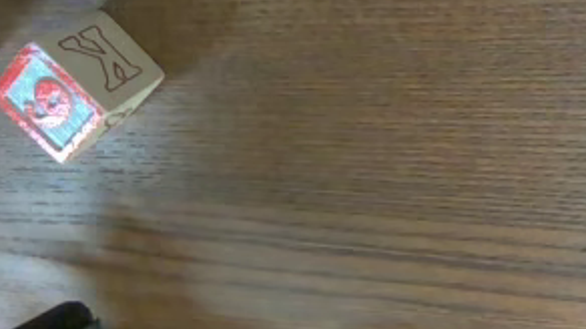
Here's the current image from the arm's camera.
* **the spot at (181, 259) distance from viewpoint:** 26.4 cm
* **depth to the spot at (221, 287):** 26.3 cm
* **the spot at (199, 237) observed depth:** 25.4 cm
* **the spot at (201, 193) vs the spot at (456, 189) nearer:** the spot at (456, 189)
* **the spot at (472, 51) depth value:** 17.5 cm
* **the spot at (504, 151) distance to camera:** 18.6 cm
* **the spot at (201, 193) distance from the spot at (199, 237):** 2.1 cm
